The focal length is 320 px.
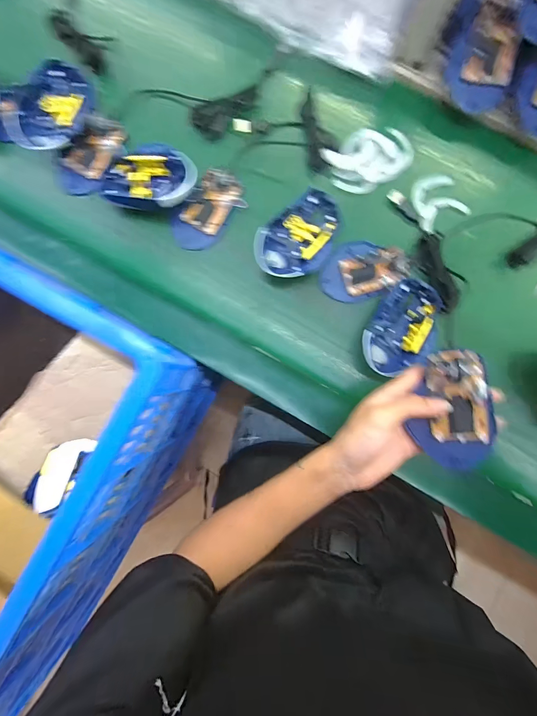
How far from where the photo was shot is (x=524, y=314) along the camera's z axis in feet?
1.297

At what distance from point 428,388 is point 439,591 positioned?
0.233 m

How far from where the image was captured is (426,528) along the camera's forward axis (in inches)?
17.53

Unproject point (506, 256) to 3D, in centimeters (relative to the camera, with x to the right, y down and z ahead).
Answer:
(29.3, -12.5, 39.0)

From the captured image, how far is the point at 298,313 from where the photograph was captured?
0.400m

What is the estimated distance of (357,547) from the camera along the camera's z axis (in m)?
0.369

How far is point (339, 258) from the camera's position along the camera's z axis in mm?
401

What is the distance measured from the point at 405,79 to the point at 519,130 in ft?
0.513

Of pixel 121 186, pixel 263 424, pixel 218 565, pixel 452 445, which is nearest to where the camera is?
pixel 452 445

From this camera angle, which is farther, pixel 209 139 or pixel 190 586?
pixel 209 139

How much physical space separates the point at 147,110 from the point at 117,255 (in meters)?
0.195

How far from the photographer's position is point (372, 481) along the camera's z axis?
32.1 centimetres

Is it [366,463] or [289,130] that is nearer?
[366,463]

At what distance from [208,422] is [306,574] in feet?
2.585

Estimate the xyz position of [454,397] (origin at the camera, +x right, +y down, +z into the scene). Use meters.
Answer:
(0.175, 0.037, 0.298)

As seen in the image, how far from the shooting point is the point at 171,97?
1.343 feet

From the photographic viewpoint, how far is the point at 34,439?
1.161ft

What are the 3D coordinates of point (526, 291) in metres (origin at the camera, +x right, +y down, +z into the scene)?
(0.320, -0.082, 0.392)

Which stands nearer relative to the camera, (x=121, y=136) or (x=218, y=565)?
(x=218, y=565)

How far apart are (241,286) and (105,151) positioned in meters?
0.245

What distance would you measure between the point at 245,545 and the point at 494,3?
2.117ft

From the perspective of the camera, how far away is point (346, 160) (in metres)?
0.400

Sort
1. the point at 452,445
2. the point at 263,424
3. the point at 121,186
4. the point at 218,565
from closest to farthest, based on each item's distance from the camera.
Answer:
the point at 452,445
the point at 218,565
the point at 121,186
the point at 263,424
